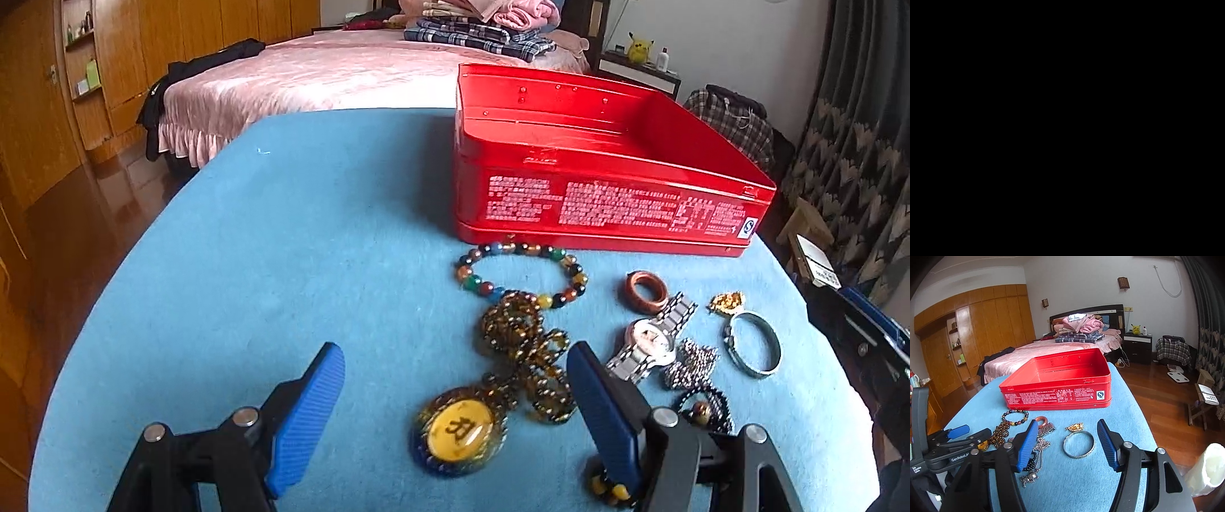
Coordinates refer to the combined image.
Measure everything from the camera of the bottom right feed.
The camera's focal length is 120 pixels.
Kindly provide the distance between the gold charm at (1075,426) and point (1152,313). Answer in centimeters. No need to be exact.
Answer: 235
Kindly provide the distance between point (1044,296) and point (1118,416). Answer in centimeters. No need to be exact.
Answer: 365
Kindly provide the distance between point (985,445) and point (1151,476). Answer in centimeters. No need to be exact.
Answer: 25
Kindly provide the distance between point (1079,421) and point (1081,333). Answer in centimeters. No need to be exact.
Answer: 130
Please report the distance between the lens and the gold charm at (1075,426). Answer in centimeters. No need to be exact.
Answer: 20
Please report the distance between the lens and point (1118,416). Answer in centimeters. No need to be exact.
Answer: 20
